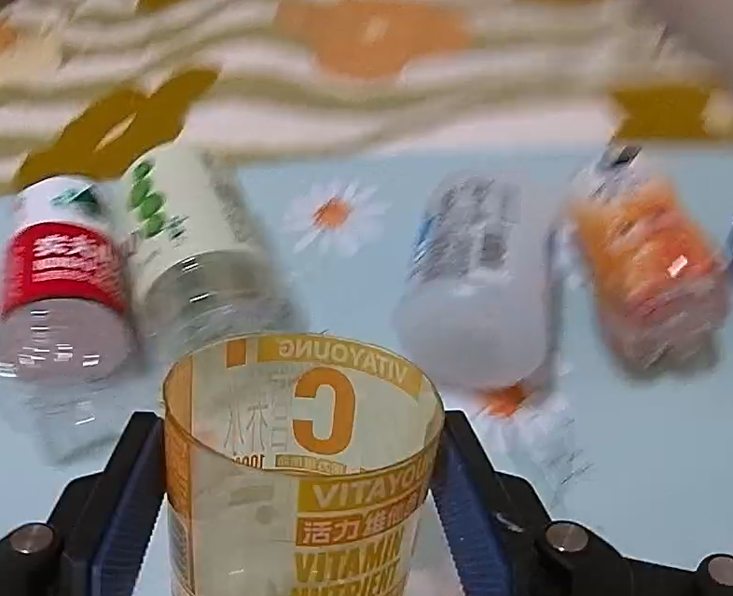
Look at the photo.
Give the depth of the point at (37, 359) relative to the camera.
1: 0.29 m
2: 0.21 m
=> 2: 0.21 m
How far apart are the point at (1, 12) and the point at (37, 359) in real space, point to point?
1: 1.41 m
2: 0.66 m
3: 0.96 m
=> 1: 1.41 m
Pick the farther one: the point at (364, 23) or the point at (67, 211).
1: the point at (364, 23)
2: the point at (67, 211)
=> 1: the point at (364, 23)
